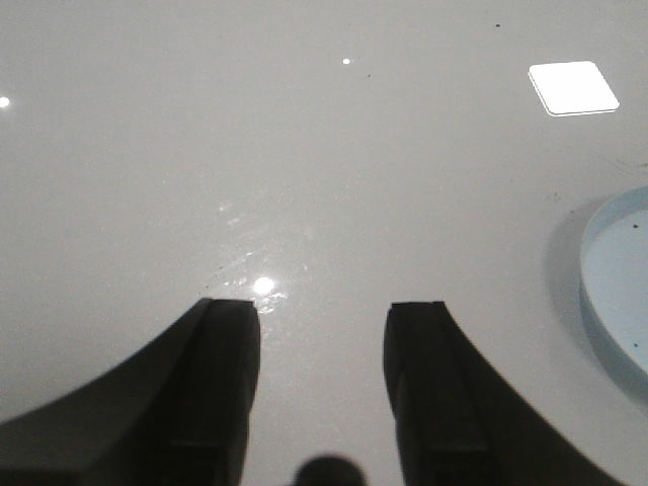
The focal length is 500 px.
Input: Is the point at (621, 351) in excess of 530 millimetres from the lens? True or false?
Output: false
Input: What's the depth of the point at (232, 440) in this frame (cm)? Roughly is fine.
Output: 8 centimetres
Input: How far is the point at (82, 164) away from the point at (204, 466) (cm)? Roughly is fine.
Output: 41 centimetres
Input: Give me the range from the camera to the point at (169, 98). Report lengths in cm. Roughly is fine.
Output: 48 centimetres
